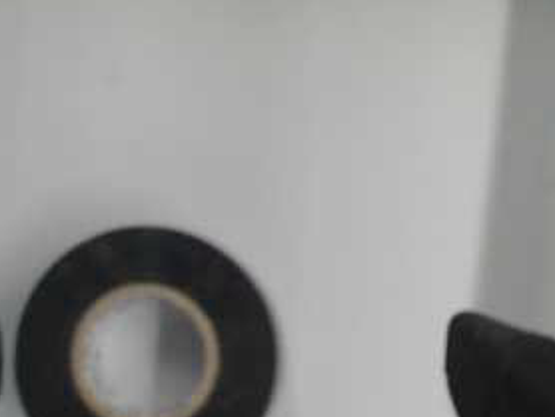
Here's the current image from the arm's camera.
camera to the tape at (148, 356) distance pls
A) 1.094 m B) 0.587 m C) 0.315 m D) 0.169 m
C
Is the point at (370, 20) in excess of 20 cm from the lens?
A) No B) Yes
B
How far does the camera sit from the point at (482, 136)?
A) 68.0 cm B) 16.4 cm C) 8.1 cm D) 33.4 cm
D
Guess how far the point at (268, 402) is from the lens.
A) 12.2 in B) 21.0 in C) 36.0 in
A
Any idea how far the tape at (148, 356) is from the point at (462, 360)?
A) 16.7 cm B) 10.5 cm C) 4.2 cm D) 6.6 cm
A
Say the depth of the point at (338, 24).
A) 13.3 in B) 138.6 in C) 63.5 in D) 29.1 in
A
